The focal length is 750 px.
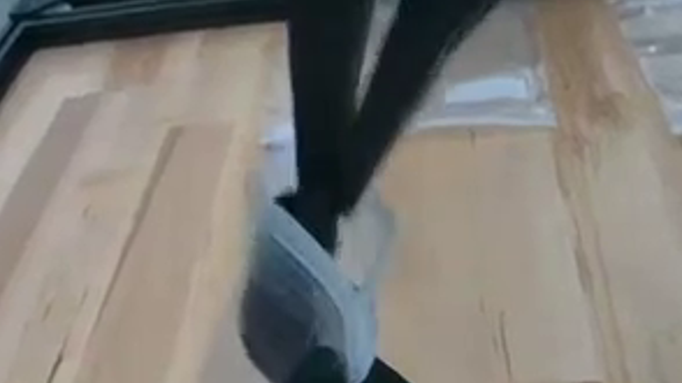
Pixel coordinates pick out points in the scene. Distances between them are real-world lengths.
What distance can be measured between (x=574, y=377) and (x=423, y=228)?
105 millimetres

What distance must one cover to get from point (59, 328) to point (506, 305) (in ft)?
0.673

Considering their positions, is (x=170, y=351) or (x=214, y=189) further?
(x=214, y=189)

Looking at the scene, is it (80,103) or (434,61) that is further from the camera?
(80,103)

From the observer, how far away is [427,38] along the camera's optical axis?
13.6cm

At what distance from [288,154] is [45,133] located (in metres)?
0.173

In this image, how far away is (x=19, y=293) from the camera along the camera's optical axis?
0.365 metres

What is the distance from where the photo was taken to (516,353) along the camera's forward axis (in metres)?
0.303

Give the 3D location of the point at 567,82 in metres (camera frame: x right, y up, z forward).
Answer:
(0.127, 0.061, 0.446)

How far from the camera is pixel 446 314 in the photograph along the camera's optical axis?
32.4 cm

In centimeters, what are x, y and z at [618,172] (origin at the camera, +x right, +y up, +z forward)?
(13.4, 0.8, 38.1)

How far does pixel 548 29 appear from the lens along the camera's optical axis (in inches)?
19.45

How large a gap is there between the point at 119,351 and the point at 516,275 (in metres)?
0.180

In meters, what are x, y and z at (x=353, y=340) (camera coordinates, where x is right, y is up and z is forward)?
(0.002, -0.021, 0.107)

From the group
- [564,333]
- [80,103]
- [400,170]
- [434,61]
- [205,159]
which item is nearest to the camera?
[434,61]

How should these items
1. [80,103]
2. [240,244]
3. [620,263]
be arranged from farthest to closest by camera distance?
1. [80,103]
2. [240,244]
3. [620,263]

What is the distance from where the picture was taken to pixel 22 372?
32.4cm

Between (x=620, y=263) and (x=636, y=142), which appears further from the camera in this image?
(x=636, y=142)

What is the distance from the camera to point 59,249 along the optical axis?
15.30 inches

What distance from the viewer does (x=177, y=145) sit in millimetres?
449

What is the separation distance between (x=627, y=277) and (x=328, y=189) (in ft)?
0.723

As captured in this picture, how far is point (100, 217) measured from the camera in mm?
405

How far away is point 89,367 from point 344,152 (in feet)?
0.743
